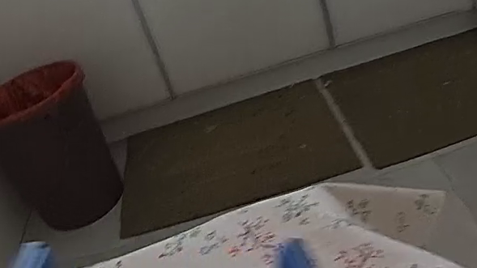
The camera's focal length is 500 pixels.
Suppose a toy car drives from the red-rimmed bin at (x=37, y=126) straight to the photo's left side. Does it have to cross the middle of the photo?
no
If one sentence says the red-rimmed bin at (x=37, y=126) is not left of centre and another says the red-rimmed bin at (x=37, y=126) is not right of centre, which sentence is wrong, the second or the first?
the first
